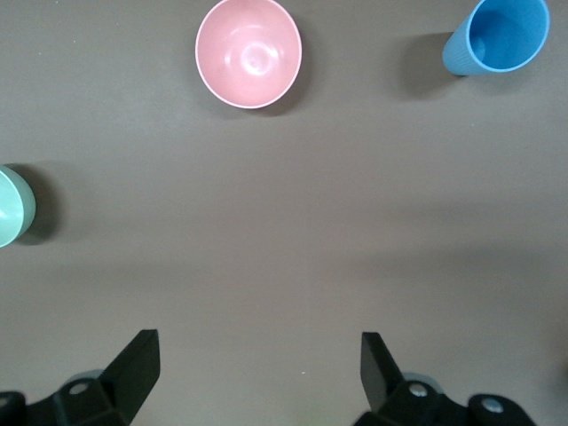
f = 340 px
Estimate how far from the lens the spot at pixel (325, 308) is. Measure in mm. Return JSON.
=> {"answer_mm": 559}
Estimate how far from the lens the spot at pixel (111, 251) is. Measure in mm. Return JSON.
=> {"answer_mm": 564}
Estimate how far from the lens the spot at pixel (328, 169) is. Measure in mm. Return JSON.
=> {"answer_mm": 509}
